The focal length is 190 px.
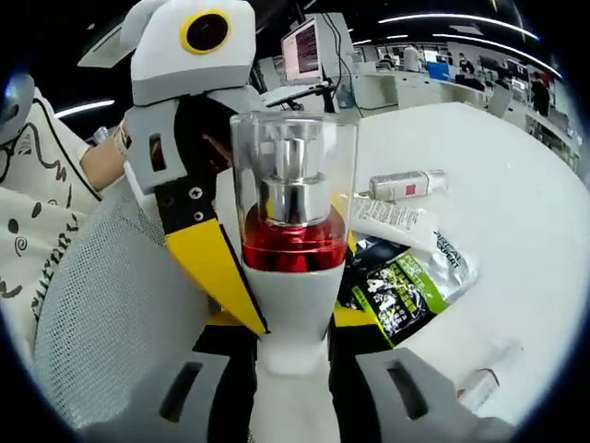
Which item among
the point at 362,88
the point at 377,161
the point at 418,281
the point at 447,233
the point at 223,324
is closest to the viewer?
the point at 223,324

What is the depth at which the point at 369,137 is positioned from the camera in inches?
16.31

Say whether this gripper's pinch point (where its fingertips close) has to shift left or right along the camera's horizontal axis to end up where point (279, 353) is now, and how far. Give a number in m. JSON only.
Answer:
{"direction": "left", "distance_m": 0.017}

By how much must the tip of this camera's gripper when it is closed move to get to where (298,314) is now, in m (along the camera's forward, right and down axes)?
(-0.058, -0.009, -0.020)

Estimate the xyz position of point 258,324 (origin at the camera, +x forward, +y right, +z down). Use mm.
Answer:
(64, -12, 38)

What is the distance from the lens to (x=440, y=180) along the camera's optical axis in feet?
0.696

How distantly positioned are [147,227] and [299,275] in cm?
26.9

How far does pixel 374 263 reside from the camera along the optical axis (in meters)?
0.180

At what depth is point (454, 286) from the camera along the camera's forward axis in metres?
0.131

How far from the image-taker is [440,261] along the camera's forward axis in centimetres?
15.4

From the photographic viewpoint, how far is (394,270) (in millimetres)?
166

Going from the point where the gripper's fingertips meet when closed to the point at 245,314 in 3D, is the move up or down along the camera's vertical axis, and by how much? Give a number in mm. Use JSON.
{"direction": "up", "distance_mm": 22}

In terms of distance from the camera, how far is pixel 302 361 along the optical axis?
8.1 cm

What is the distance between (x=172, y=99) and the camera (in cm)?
8.0

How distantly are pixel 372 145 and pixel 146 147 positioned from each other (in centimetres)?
41.4

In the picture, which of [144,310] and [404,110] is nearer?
[144,310]

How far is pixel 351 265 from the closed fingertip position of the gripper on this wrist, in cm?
7.9

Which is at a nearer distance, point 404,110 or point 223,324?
point 223,324

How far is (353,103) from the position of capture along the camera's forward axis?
122.88 inches

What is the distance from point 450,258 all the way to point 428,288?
47mm

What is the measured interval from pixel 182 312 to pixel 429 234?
31.2 centimetres

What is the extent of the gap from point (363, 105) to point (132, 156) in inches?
146.44

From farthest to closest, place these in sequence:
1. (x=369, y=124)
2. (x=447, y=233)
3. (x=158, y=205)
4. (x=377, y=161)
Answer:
1. (x=369, y=124)
2. (x=377, y=161)
3. (x=447, y=233)
4. (x=158, y=205)

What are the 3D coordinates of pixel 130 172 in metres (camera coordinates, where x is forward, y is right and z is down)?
(0.062, -0.072, -0.022)

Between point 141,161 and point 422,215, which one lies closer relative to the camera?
point 141,161

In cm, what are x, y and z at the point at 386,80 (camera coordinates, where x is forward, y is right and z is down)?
(249.0, 167.9, -250.7)
